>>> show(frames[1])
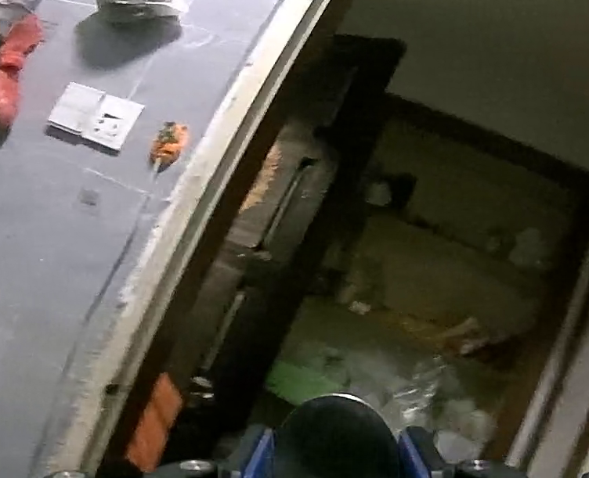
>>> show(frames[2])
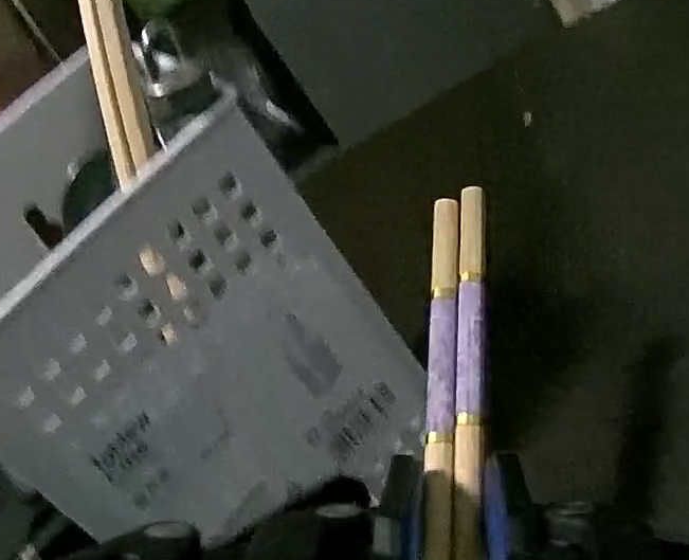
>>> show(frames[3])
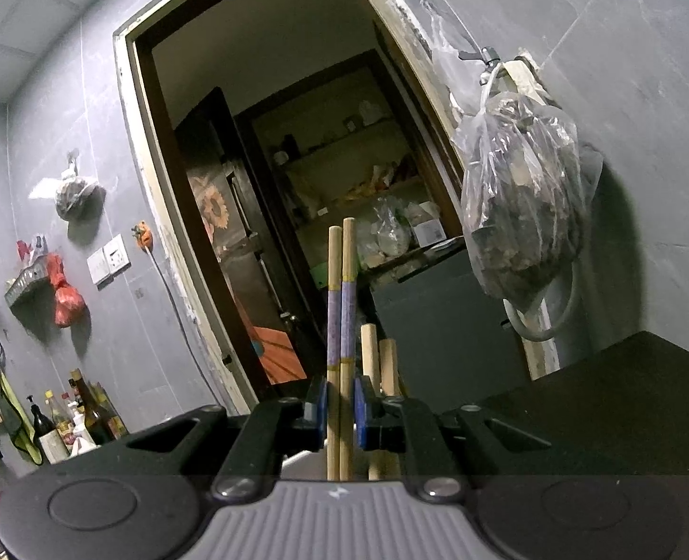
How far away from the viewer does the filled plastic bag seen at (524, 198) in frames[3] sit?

Depth: 0.37 m.

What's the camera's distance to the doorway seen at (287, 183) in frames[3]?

2.00 m or so.

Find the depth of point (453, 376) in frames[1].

It's 1.93 m away.

